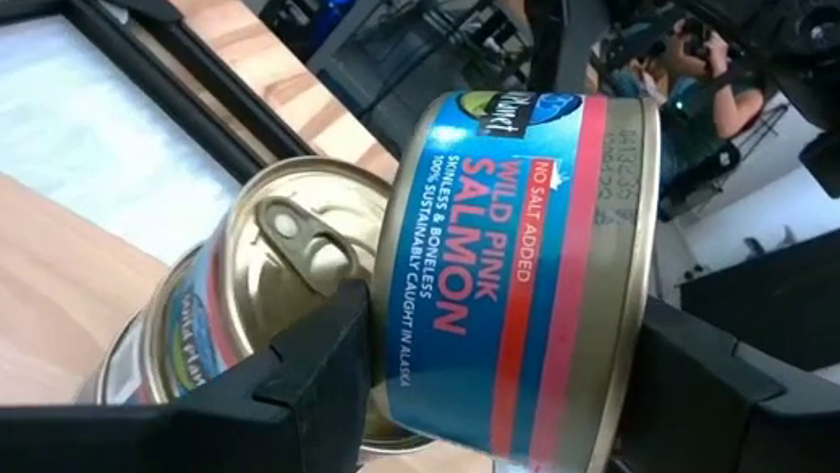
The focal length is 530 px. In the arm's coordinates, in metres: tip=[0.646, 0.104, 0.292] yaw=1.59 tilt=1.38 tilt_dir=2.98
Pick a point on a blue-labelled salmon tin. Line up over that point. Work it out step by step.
Blue-labelled salmon tin: at (517, 263)
Where the gripper would land: (480, 303)
Error right in the image ≈ -0.013 m, ignoring height (the point only appears right of the landing spot because of the viewpoint)
Error up in the image ≈ -0.015 m, ignoring height (the point only appears above the landing spot because of the viewpoint)
Image right, in the arm's axes = (cos(yaw), sin(yaw)) = (cos(1.59), sin(1.59)) = (-0.019, 1.000)
Image up, in the arm's axes = (-sin(yaw), cos(yaw)) = (-1.000, -0.019)
Move = error right × image right + error up × image up = -0.013 × (-0.019, 1.000) + (-0.015) × (-1.000, -0.019) = (0.015, -0.013) m
Goal = tip + move = (0.646, 0.104) + (0.015, -0.013) = (0.661, 0.091) m
Length of the move = √(0.015² + (-0.013)²) = 0.01985 m
Lined up already (within 0.02 m)? 0.01985 < 0.02, so yes
